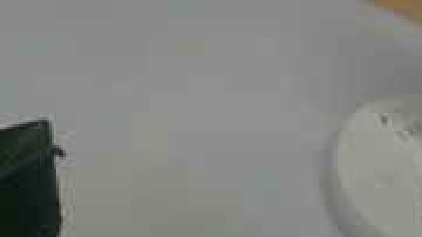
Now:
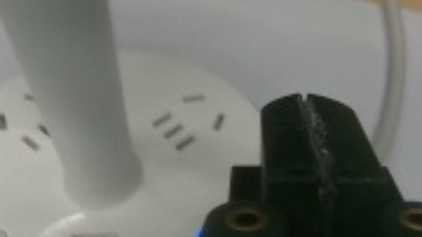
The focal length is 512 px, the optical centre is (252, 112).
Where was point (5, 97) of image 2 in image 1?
[384, 107]
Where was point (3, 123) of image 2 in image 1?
[384, 120]
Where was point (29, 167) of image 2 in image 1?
[402, 148]
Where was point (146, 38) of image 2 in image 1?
out of view
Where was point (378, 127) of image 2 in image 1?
out of view
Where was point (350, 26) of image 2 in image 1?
out of view
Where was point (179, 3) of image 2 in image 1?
out of view
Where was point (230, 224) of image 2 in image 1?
on the gripper
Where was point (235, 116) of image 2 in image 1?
out of view
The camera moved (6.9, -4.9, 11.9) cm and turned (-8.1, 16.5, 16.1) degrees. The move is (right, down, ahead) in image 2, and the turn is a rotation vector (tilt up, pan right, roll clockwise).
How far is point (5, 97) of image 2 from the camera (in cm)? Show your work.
Match in image 1: (384, 107)
Lens distortion: small
With the camera's turn undone = (384, 107) rotated by (8.1, -16.5, -16.1) degrees = (220, 20)
Disparity in x = 220 - 5 = 215 px
Pixels from centre = 220 - 252 = -32 px
Depth = (focal length × move right - pixels from centre × move ahead) / disparity = (512 × 6.9 - (-32) × 11.9) / 215 = (3532.8 - (-380.8)) / 215 = 3913.6 / 215 = 18.2 cm
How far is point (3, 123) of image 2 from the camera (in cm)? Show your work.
Match in image 1: (384, 120)
Lens distortion: small
With the camera's turn undone = (384, 120) rotated by (8.1, -16.5, -16.1) degrees = (223, 33)
Disparity in x = 223 - 3 = 220 px
Pixels from centre = 223 - 252 = -29 px
Depth = (focal length × move right - pixels from centre × move ahead) / disparity = (512 × 6.9 - (-29) × 11.9) / 220 = (3532.8 - (-345.1)) / 220 = 3877.9 / 220 = 17.6 cm
